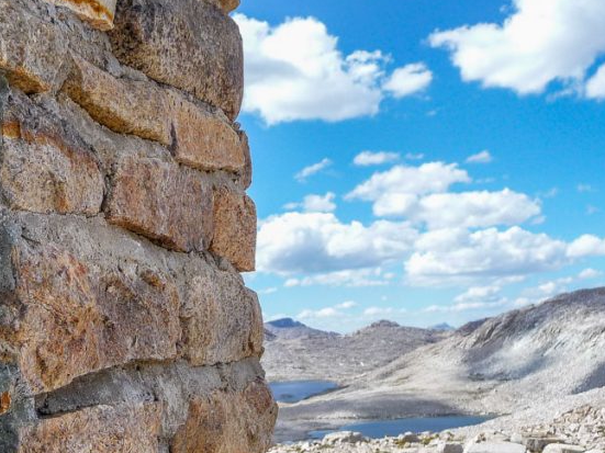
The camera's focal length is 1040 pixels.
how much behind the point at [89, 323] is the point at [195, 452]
27 cm
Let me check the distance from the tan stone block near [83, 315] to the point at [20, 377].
15 cm
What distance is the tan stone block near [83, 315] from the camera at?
147 cm
